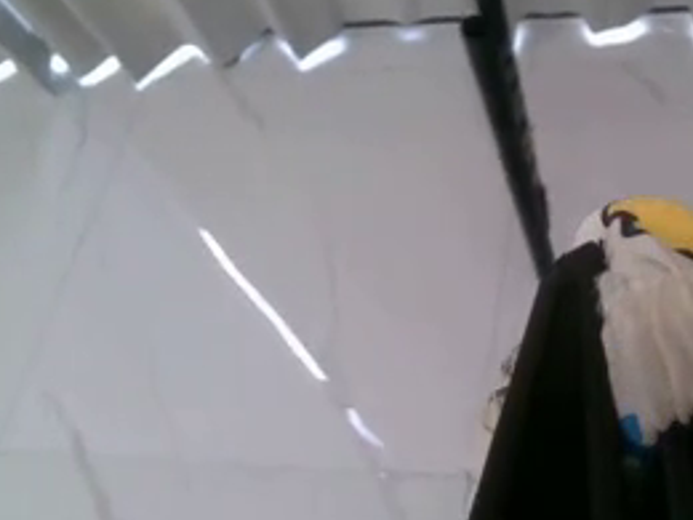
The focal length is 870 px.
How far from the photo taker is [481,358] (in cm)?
129.6

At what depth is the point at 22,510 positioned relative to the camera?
1.387m

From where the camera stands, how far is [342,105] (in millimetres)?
1618

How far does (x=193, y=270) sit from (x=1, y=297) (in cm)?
33.7

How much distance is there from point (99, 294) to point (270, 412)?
1.291 ft

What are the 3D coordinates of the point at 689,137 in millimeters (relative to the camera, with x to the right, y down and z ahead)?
(561, -205, 1363)

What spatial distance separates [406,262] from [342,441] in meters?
0.309

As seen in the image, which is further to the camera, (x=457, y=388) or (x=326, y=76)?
(x=326, y=76)

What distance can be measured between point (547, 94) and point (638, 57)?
17.5cm

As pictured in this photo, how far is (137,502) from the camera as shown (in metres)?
1.338

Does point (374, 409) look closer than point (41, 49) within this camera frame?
Yes

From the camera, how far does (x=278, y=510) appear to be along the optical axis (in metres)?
1.267

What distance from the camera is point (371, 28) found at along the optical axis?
168.3 centimetres

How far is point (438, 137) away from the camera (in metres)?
1.520

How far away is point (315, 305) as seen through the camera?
142.9cm

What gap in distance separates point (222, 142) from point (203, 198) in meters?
0.119

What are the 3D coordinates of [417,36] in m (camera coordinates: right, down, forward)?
(0.135, -0.417, 1.643)

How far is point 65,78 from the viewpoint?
72.38 inches

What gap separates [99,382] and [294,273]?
344 mm

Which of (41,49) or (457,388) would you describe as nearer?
(457,388)

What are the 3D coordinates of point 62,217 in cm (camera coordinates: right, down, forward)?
(-48.5, -7.3, 166.9)
